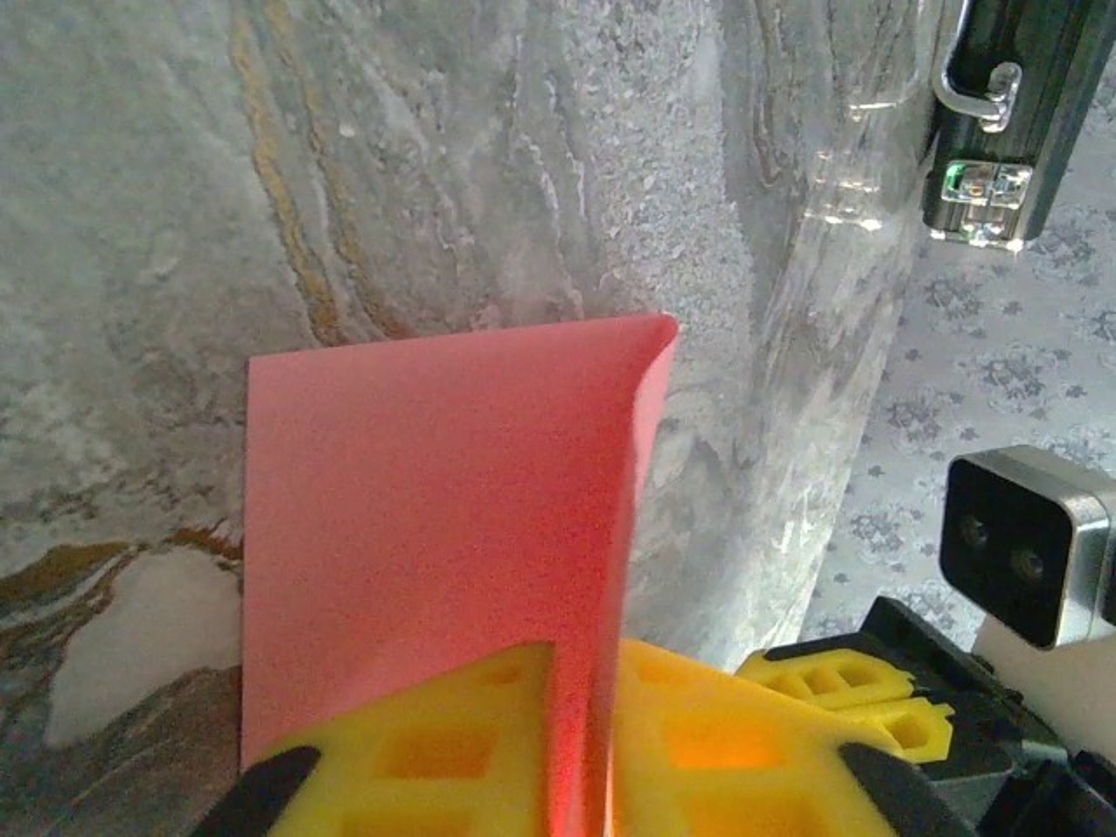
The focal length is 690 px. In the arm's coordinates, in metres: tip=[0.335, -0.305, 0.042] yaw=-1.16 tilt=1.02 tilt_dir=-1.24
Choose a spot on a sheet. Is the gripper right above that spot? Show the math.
Sheet: pixel (436, 523)
Spot straight below the gripper: (451, 614)
Gap right in the picture ≈ 0.000 m
Gap up in the picture ≈ 0.016 m
Picture right, in the arm's axes = (cos(yaw), sin(yaw)) = (cos(-1.16), sin(-1.16)) = (0.399, -0.917)
Picture up, in the arm's axes = (-sin(yaw), cos(yaw)) = (0.917, 0.399)
Move = gap right × picture right + gap up × picture up = 0.000 × (0.399, -0.917) + 0.016 × (0.917, 0.399) = (0.015, 0.006) m
Target = tip + move = (0.335, -0.305) + (0.015, 0.006) = (0.350, -0.299) m
Length of the move = √(0.015² + 0.006²) = 0.016 m
Lined up (within 0.02 m)? 0.016 < 0.02, so yes
